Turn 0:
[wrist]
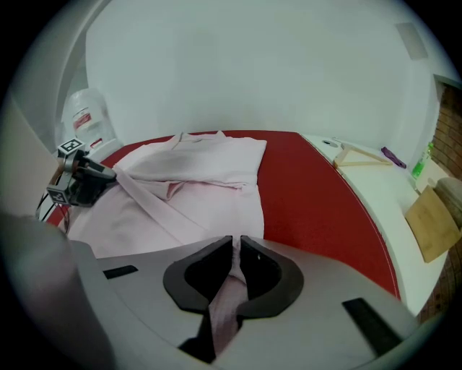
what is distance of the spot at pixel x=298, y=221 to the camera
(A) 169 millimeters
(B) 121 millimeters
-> (B)
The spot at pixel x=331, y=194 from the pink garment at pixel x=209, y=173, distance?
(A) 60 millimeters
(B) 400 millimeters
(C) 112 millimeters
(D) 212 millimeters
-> (D)
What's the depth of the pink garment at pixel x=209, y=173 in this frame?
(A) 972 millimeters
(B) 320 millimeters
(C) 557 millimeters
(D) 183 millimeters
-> (D)
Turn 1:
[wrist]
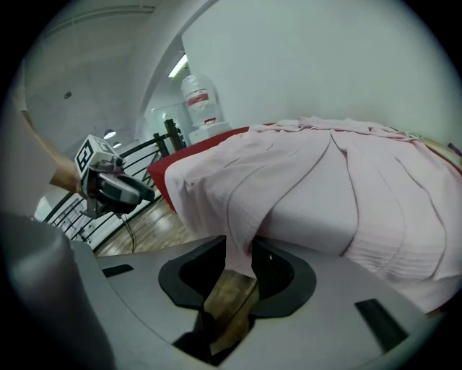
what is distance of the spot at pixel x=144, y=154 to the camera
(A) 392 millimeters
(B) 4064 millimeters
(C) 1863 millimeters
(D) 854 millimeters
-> (C)
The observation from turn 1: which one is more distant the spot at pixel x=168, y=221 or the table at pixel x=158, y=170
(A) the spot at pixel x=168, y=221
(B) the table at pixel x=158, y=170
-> (A)
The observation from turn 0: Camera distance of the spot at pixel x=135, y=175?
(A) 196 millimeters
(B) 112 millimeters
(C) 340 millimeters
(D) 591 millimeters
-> (A)
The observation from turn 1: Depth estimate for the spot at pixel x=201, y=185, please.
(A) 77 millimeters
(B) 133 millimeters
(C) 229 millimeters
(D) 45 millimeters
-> (B)
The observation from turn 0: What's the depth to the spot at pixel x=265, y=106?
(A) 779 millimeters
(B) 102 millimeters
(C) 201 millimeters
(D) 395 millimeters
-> (D)
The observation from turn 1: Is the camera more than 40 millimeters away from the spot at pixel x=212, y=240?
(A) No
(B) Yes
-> (B)
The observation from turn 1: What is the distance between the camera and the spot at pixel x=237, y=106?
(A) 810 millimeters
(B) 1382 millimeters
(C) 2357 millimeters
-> (A)
